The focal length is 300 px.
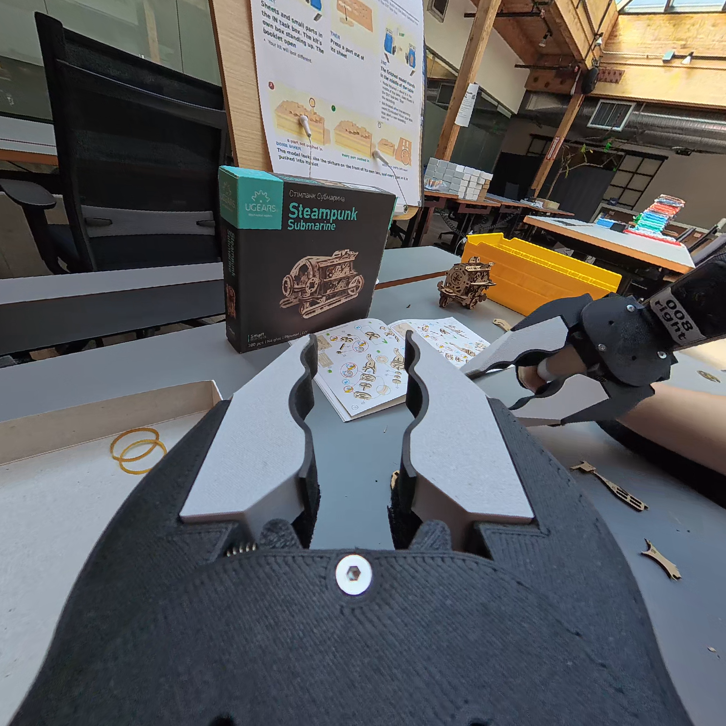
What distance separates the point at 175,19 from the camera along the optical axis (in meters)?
2.749

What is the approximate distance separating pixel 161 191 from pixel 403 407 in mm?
1150

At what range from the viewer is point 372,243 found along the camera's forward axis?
37.0 cm

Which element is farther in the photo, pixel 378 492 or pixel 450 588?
pixel 378 492

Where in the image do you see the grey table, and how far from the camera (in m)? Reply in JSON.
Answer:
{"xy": [98, 365], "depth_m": 0.277}

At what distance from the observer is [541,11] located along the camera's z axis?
4366 mm

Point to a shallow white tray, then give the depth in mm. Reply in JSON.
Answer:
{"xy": [78, 408], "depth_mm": 202}

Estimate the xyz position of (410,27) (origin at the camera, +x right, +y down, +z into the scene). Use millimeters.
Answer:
(68, -478, 434)

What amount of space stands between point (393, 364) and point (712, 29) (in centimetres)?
824.7

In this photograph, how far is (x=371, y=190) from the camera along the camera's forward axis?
0.326 m

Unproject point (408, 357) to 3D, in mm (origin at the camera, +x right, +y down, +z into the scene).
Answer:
(19, -2, 127)

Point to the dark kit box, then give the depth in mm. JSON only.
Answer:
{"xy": [306, 255], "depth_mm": 316}

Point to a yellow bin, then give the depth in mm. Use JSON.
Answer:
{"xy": [550, 271], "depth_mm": 557}

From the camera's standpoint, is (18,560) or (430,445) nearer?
(430,445)

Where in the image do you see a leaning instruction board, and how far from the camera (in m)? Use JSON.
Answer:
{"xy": [338, 78], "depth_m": 0.378}

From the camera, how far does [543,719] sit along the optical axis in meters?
0.037

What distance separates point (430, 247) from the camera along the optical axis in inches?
36.10

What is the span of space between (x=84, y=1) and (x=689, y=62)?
7.913 metres

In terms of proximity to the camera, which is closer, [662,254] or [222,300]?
[222,300]

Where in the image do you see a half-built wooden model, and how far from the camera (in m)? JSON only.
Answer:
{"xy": [465, 284], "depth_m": 0.534}

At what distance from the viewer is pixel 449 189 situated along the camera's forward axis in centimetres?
309.2

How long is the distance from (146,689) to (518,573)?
58mm

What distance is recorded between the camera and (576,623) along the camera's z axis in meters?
0.047
